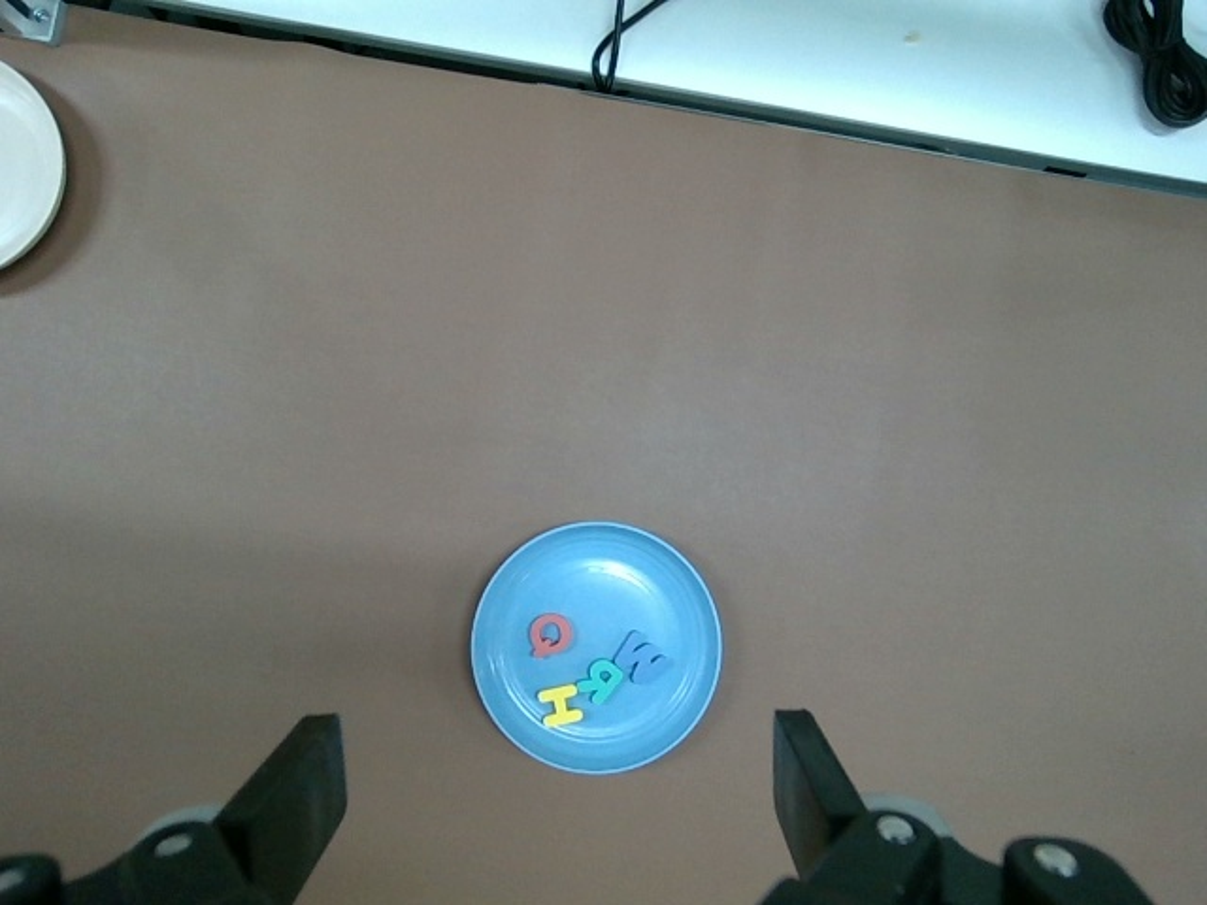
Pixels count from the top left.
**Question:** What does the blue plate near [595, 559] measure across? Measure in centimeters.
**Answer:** 19.9 centimetres

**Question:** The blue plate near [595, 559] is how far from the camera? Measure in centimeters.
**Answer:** 59.4 centimetres

